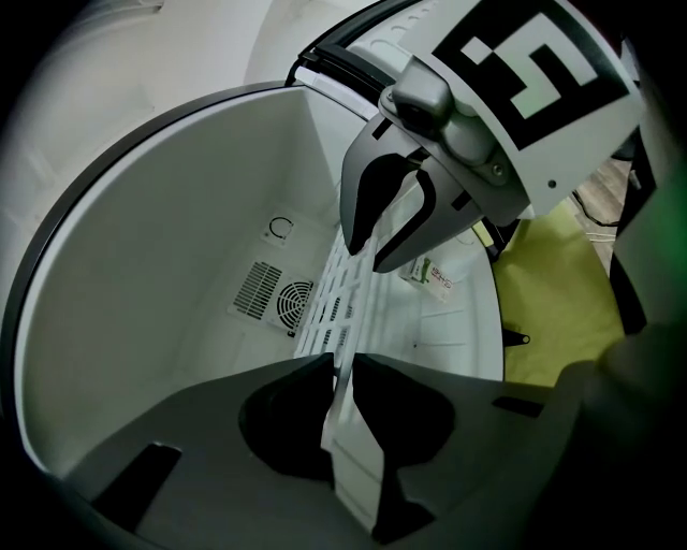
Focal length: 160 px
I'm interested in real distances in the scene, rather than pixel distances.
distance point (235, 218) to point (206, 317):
14 cm
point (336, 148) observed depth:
19 cm
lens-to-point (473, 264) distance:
28 cm
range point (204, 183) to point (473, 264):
42 cm
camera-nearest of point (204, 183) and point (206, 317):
point (204, 183)
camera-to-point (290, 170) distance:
23 cm
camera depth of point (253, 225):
25 cm
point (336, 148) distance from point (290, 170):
9 cm
